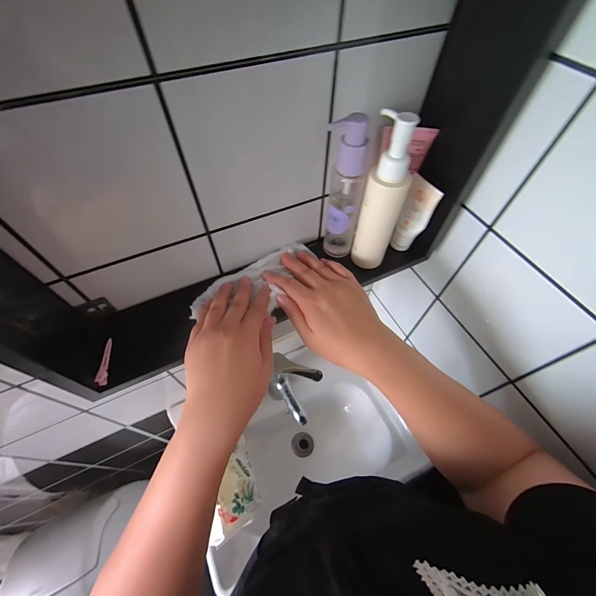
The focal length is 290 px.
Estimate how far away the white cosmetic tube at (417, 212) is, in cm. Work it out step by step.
Edges: (424, 178), (399, 251)
Physical size ≈ 10.1 cm
Apparent size = √((424 − 399)² + (251 − 178)²) = 77 px
Depth = focal length × physical size ÷ apparent size = 290 × 10.1 ÷ 77 = 38.0 cm
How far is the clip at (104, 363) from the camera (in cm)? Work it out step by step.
Edges: (108, 338), (102, 386)
Physical size ≈ 5.4 cm
Apparent size = √((108 − 102)² + (386 − 338)²) = 48 px
Depth = focal length × physical size ÷ apparent size = 290 × 5.4 ÷ 48 = 32.6 cm
